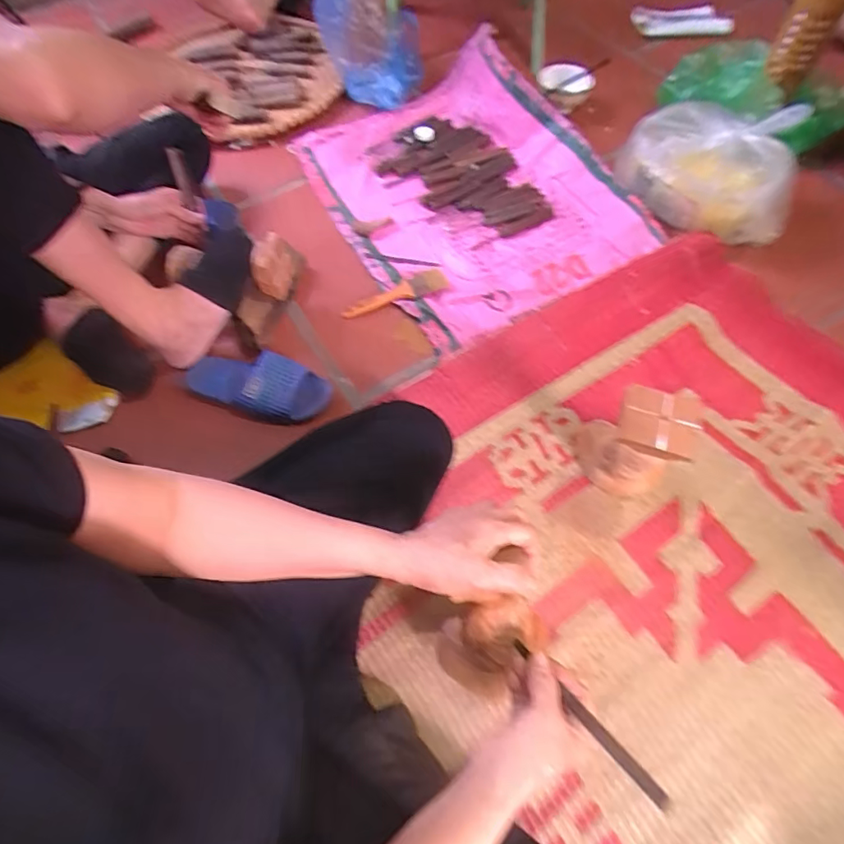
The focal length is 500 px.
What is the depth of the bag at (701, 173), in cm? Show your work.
Edge pixels: (612, 172), (796, 172)
Real size parallel to the image plane ≈ 31.9 cm
Size in the image = 796 − 612 = 184 px
Depth = focal length × real size ÷ size in the image = 500 × 31.9 ÷ 184 = 86.7 cm
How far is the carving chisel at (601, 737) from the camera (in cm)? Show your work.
Edge pixels: (515, 643), (669, 808)
Real size parallel to the image plane ≈ 19.2 cm
Size in the image = √((669 − 515)² + (808 − 643)²) = 226 px
Depth = focal length × real size ÷ size in the image = 500 × 19.2 ÷ 226 = 42.5 cm
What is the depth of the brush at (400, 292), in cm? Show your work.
Edge pixels: (343, 312), (447, 278)
Real size parallel to the image plane ≈ 18.0 cm
Size in the image = √((447 − 343)² + (312 − 278)²) = 109 px
Depth = focal length × real size ÷ size in the image = 500 × 18.0 ÷ 109 = 82.6 cm
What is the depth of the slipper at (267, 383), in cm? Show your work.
Edge pixels: (199, 361), (326, 407)
Real size parallel to the image plane ≈ 20.2 cm
Size in the image = √((326 − 199)² + (407 − 361)²) = 135 px
Depth = focal length × real size ÷ size in the image = 500 × 20.2 ÷ 135 = 74.8 cm
